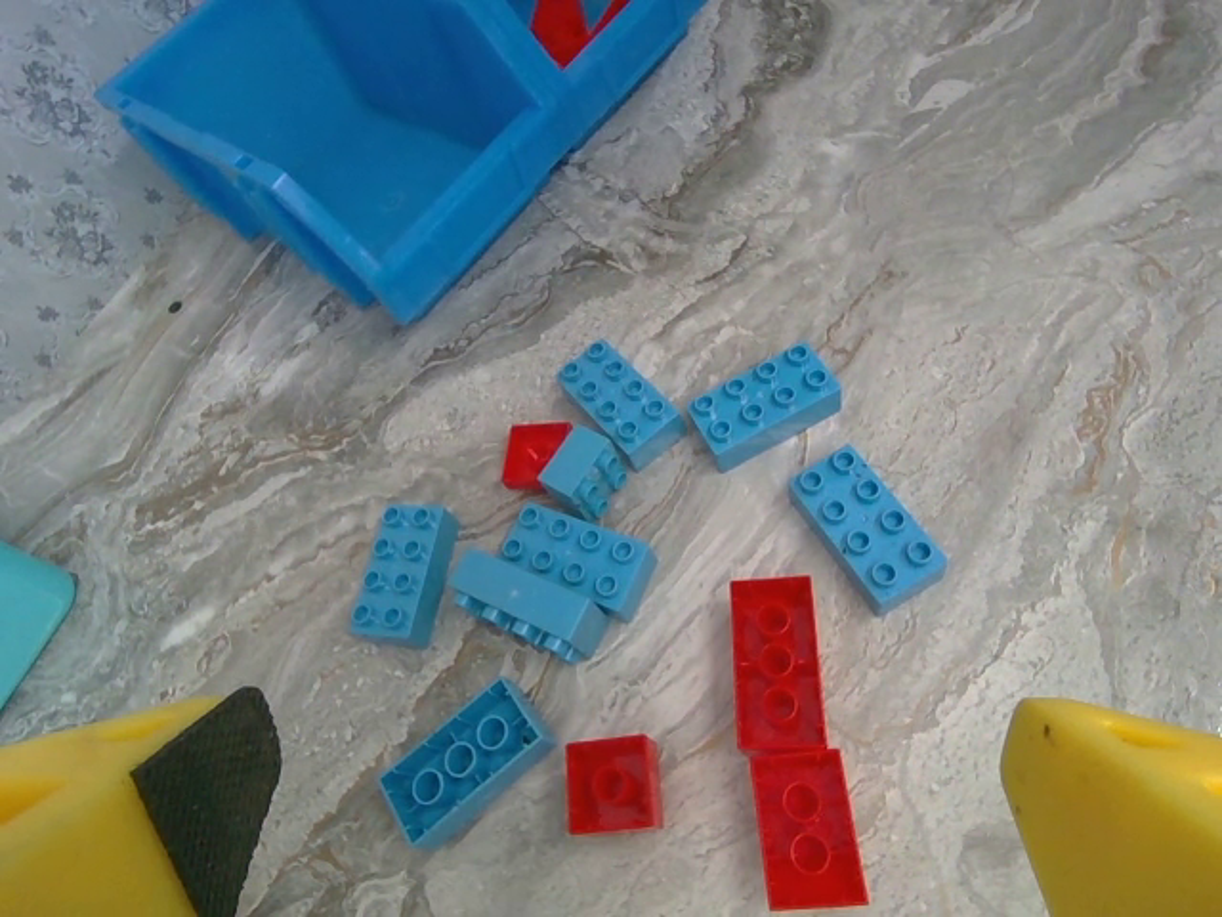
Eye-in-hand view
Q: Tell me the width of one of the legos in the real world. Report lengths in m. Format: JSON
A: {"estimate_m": 0.034}
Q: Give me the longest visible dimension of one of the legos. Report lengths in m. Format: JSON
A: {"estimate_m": 0.063}
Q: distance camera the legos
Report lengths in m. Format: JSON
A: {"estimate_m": 0.335}
